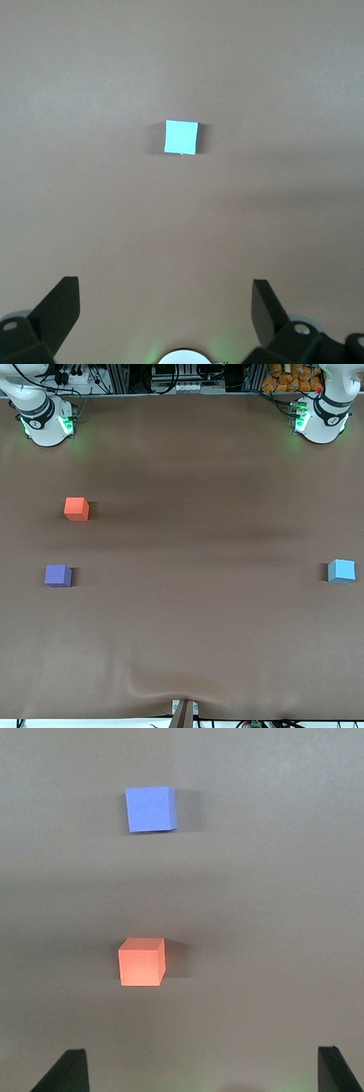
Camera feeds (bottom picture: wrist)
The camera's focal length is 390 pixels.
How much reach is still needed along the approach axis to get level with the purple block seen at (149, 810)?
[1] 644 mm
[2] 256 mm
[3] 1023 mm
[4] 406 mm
[4]
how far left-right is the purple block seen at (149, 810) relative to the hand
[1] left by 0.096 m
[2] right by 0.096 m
[1]
